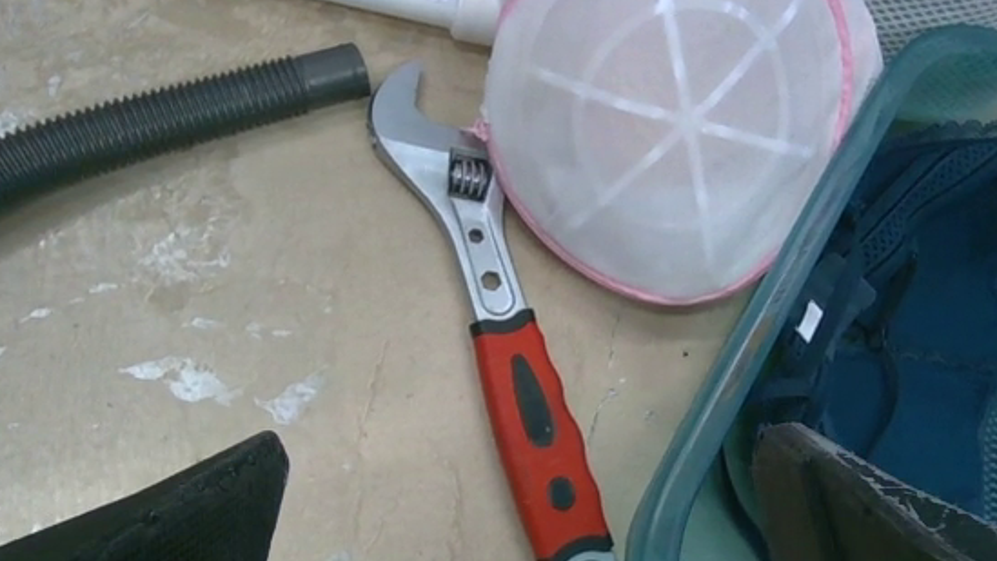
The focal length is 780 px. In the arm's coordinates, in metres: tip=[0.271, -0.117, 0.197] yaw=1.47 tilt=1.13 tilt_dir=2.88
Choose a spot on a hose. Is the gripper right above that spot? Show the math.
Hose: pixel (115, 135)
Going straight down, the gripper lands at: (399, 488)
Offset right in the picture ≈ -0.117 m
Offset up in the picture ≈ 0.124 m
Picture right, in the arm's axes = (cos(yaw), sin(yaw)) = (cos(1.47), sin(1.47)) = (0.101, 0.995)
Picture up, in the arm's axes = (-sin(yaw), cos(yaw)) = (-0.995, 0.101)
Move = offset right × picture right + offset up × picture up = -0.117 × (0.101, 0.995) + 0.124 × (-0.995, 0.101) = (-0.135, -0.104) m
Target = tip + move = (0.271, -0.117) + (-0.135, -0.104) = (0.136, -0.221) m
Distance to move = √((-0.135)² + (-0.104)²) = 0.170 m
Lined up (within 0.02 m)? 0.170 ≥ 0.02, so no
